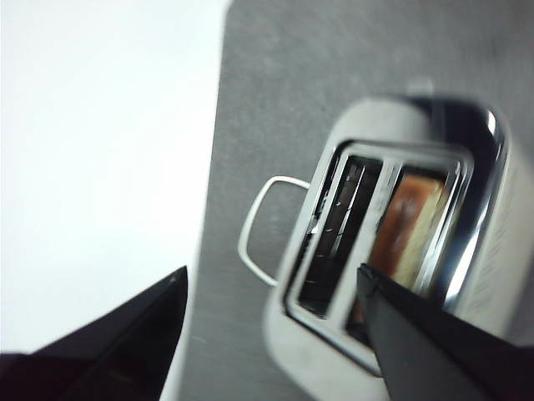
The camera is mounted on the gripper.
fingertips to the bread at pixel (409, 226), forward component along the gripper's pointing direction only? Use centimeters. 14.7 cm from the fingertips.
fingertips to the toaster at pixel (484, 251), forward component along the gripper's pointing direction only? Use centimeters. 12.4 cm from the fingertips.
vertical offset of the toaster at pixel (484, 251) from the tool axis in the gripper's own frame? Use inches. Move the gripper 2.0 in down.
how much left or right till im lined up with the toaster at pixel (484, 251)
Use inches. I'd say 5.6 in to the right.
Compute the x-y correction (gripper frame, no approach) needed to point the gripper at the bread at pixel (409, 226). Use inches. The gripper should go 3.8 in to the right and 1.7 in down.
